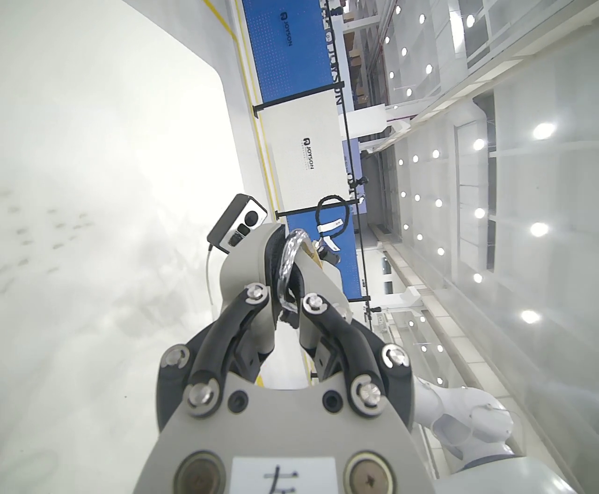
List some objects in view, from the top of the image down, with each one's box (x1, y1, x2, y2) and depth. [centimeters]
blue barrier panel: [243, 0, 333, 102], 233.0 cm
white barrier panel: [261, 90, 349, 211], 260.8 cm
blue barrier panel: [286, 206, 362, 298], 301.0 cm

